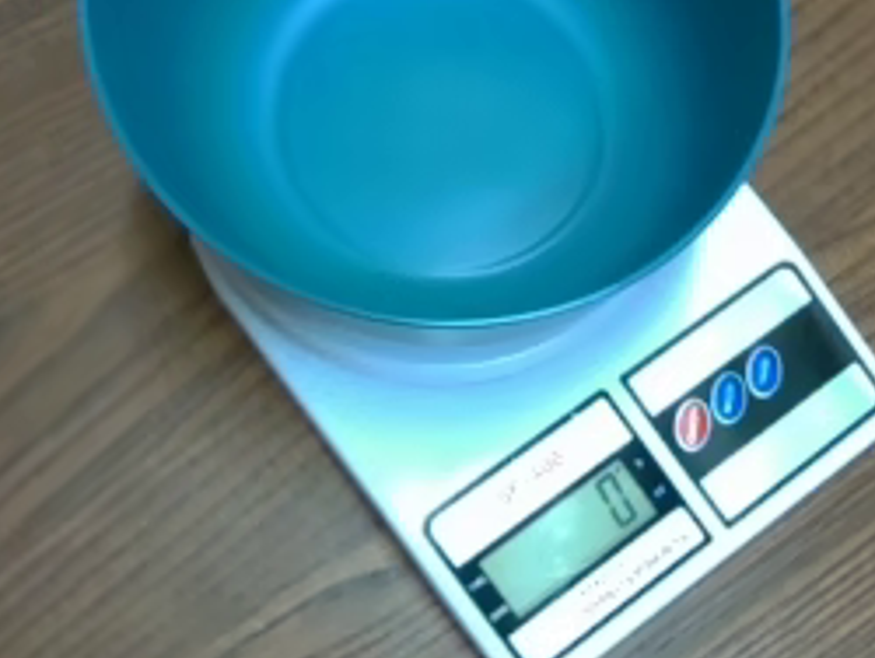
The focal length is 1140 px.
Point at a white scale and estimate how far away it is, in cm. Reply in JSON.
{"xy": [575, 449], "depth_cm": 33.3}
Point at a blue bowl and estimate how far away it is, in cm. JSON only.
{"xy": [435, 43], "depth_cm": 32.7}
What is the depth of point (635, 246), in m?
0.302
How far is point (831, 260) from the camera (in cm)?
37.9
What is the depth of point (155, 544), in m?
0.331
